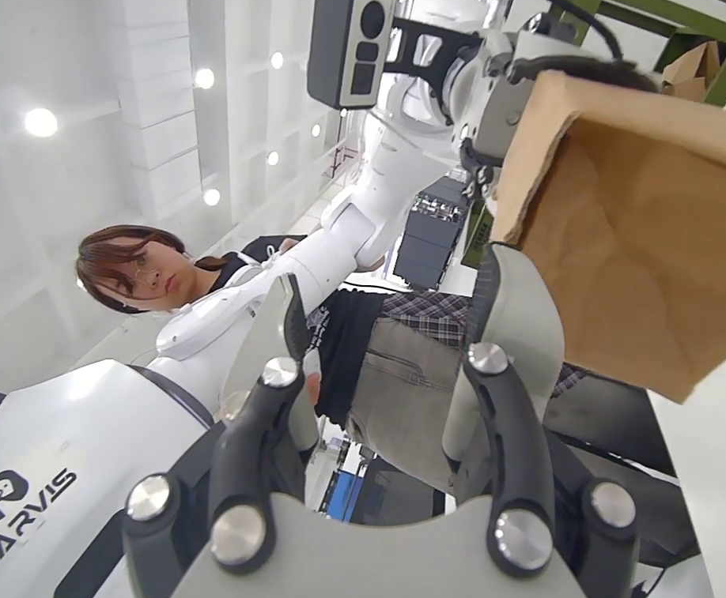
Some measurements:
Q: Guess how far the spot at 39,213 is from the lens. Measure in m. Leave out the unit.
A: 3.429
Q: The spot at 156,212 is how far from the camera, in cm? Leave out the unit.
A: 420.0
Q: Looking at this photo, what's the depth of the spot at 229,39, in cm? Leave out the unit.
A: 396.5
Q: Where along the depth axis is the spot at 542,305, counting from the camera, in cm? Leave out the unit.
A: 8.8
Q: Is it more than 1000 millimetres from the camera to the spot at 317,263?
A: no
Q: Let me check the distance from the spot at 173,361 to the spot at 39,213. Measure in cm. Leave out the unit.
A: 409.5
